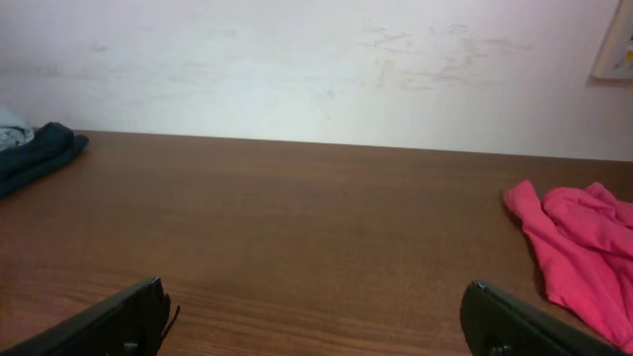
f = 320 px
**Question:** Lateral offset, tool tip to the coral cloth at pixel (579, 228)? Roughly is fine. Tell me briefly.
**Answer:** 300 mm right or so.

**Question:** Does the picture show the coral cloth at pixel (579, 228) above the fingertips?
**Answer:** Yes.

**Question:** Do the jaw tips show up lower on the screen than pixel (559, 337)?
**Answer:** No.

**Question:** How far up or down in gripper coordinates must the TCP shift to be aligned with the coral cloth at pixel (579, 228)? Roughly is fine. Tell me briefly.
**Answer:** It's 132 mm down.

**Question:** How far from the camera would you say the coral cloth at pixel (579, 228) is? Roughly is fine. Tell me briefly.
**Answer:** It's roughly 361 mm from the lens.

